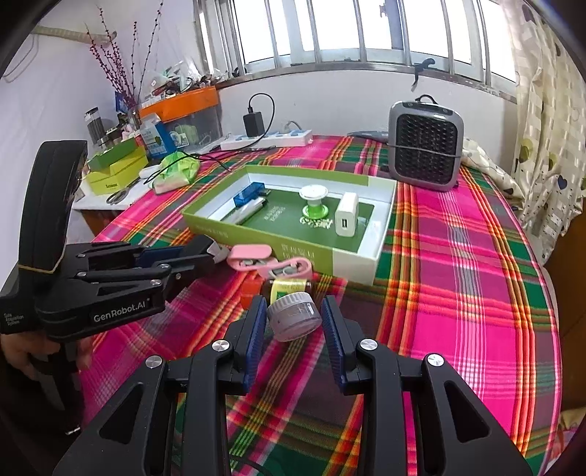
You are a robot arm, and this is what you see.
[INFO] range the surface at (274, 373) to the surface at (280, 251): 11.2 centimeters
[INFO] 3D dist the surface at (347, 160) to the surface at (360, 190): 15.5 centimeters
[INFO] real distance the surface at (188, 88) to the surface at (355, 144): 56.6 centimeters
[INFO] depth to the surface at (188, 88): 55.1 centimeters
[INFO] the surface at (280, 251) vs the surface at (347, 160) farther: The surface at (347, 160)
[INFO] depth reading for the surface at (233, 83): 64.3 centimeters
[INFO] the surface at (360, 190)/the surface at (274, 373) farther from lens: The surface at (360, 190)
